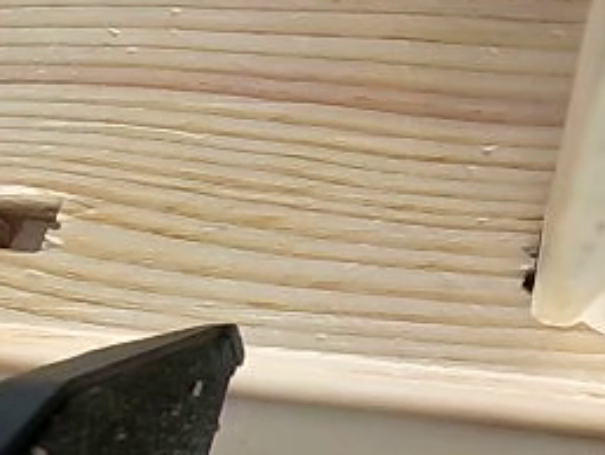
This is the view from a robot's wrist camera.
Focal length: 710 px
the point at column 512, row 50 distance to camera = 5.6 in
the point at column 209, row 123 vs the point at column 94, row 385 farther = The point at column 209, row 123
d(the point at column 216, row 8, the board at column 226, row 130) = 1.3 in
